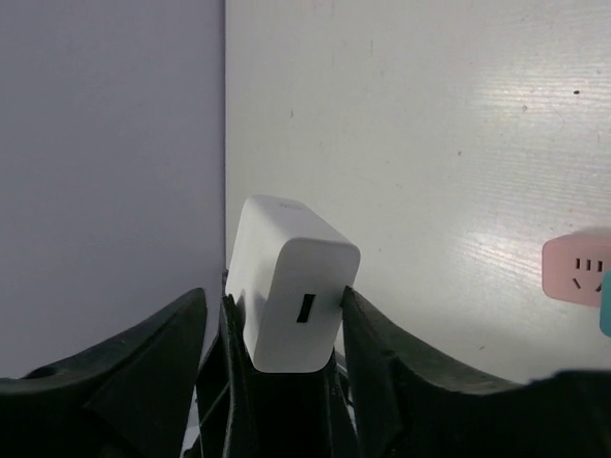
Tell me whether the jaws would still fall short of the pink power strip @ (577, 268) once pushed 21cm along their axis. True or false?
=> False.
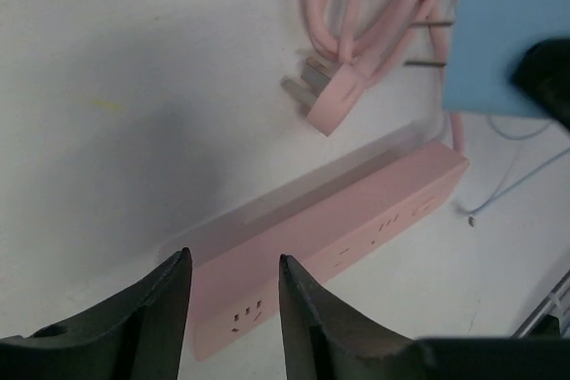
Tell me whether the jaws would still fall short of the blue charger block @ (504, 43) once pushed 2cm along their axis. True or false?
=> True.
